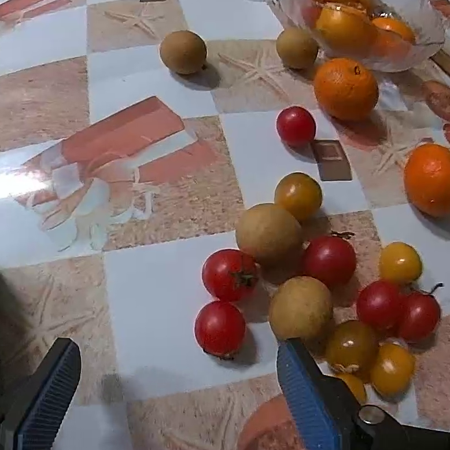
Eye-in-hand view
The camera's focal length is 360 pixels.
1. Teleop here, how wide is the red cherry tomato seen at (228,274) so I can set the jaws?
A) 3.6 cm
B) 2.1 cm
B) 2.1 cm
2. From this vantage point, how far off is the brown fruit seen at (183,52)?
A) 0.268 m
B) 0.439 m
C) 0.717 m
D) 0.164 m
D) 0.164 m
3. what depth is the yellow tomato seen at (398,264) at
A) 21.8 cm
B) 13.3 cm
B) 13.3 cm
